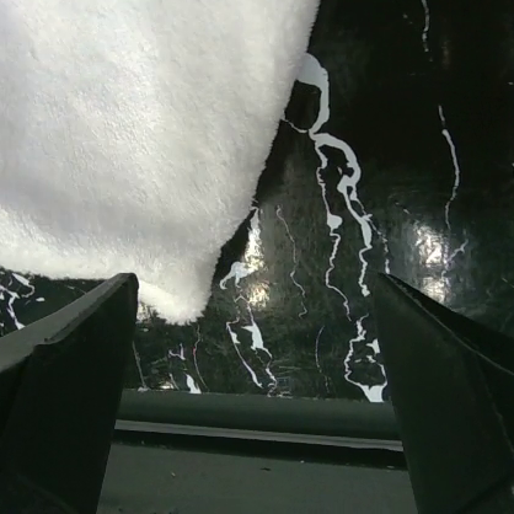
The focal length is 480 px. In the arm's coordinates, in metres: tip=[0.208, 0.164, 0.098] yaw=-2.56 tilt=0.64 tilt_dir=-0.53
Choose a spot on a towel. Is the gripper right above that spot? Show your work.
Towel: pixel (75, 84)
Where the gripper would land: (313, 211)
Gap right in the picture ~ -0.110 m
Gap up in the picture ~ 0.059 m
Picture right, in the arm's axes = (cos(yaw), sin(yaw)) = (cos(-2.56), sin(-2.56)) = (-0.836, -0.549)
Picture up, in the arm's axes = (-sin(yaw), cos(yaw)) = (0.549, -0.836)
Move = gap right * picture right + gap up * picture up = -0.110 * (-0.836, -0.549) + 0.059 * (0.549, -0.836) = (0.124, 0.011) m
New position = tip + move = (0.208, 0.164) + (0.124, 0.011) = (0.332, 0.175) m
Distance to move = sqrt(0.124**2 + 0.011**2) = 0.124 m
Lined up (within 0.02 m)? 0.124 >= 0.02, so no
